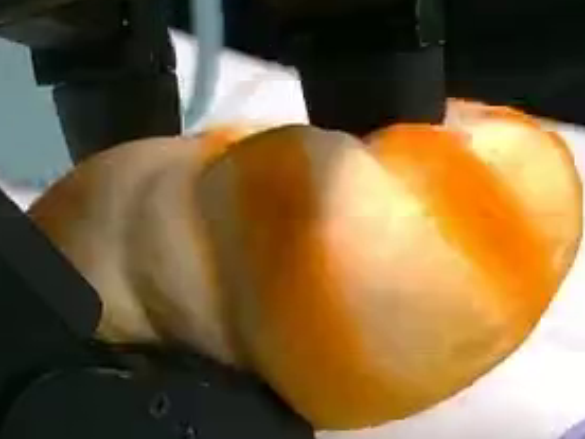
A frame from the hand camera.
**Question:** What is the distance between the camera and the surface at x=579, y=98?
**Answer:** About 648 mm from the camera.

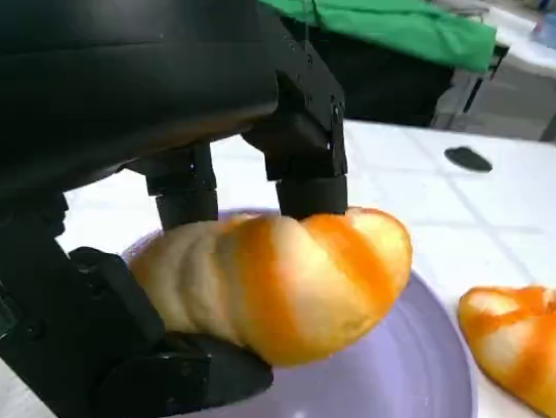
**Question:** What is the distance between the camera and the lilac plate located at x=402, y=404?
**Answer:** About 201 mm from the camera.

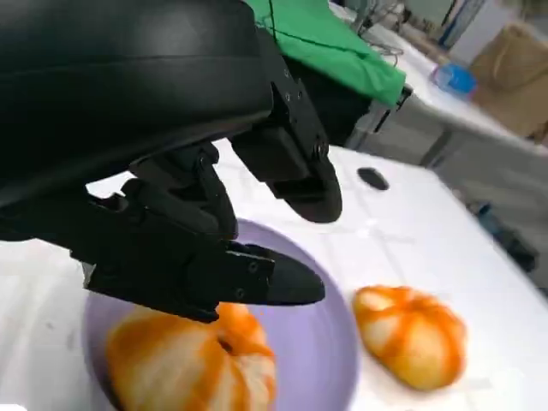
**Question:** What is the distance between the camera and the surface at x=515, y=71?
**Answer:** About 1004 mm from the camera.

